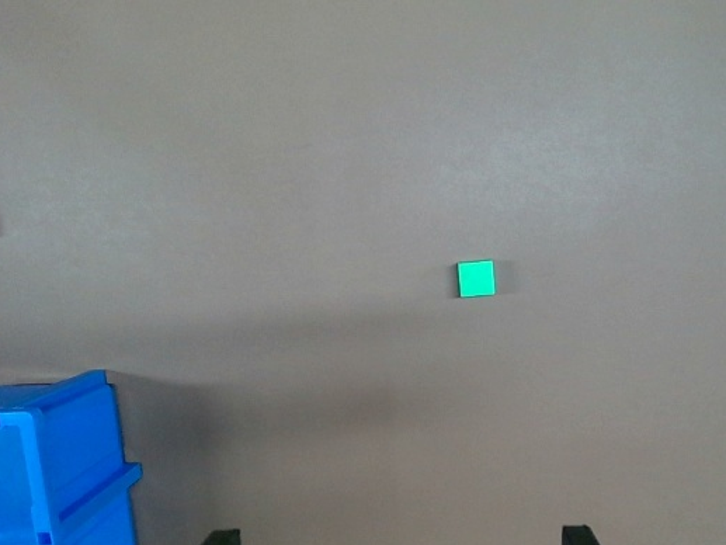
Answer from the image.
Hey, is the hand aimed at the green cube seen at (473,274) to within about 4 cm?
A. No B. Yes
A
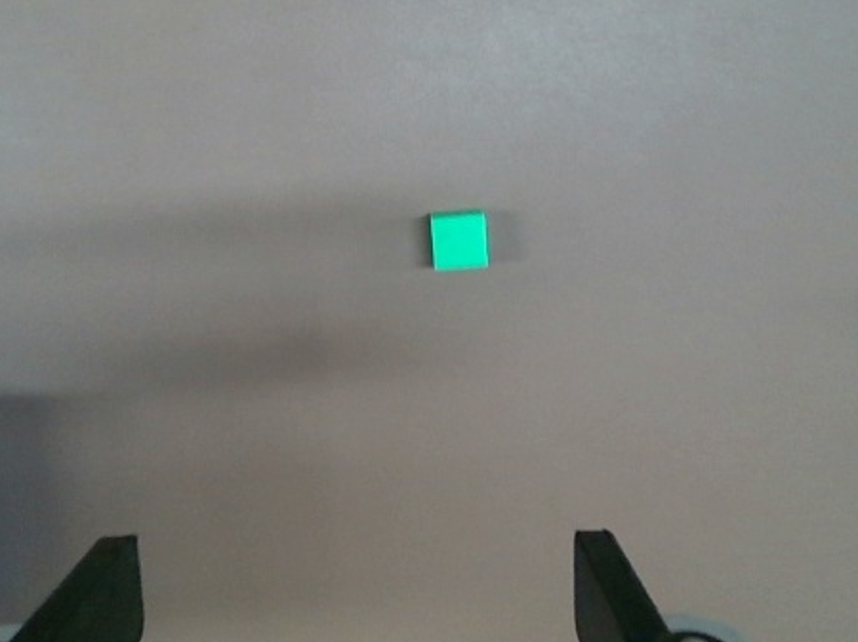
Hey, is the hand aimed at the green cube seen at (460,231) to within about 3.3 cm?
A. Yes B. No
B
